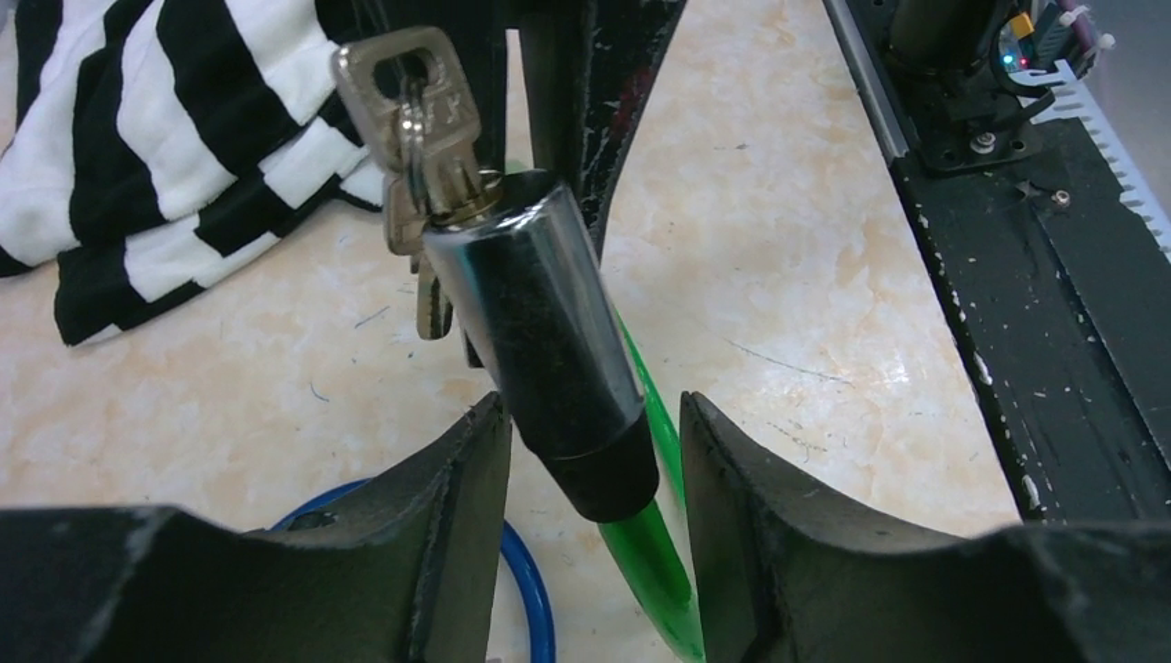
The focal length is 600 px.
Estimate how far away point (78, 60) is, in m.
0.458
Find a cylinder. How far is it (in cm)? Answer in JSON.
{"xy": [514, 261], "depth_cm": 7.8}
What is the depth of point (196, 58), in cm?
39.1
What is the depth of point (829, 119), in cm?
39.5
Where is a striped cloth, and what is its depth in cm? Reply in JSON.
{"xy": [184, 145], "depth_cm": 39.7}
